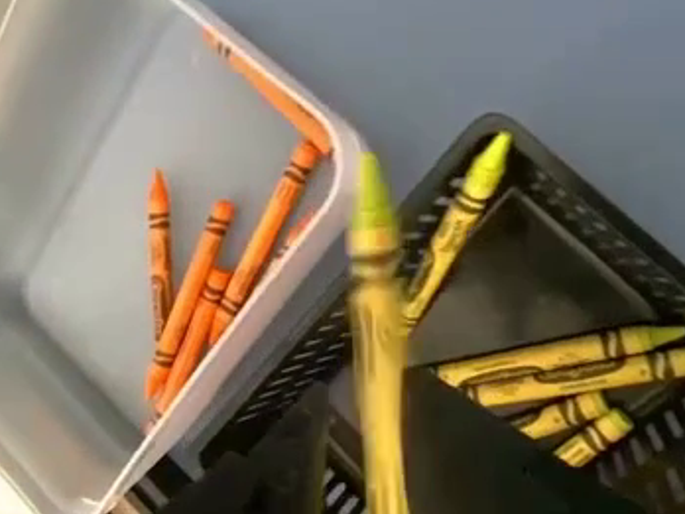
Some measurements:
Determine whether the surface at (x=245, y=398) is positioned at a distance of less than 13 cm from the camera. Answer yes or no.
No.
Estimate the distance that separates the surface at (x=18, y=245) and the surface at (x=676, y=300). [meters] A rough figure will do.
0.26 m or so.
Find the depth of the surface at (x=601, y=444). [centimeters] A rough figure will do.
It's 21 cm away.
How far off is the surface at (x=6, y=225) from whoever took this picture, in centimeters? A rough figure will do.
Looks like 27 cm.
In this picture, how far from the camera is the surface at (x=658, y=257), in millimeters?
I'd say 163 mm.
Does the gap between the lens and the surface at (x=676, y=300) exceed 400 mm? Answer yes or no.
No.
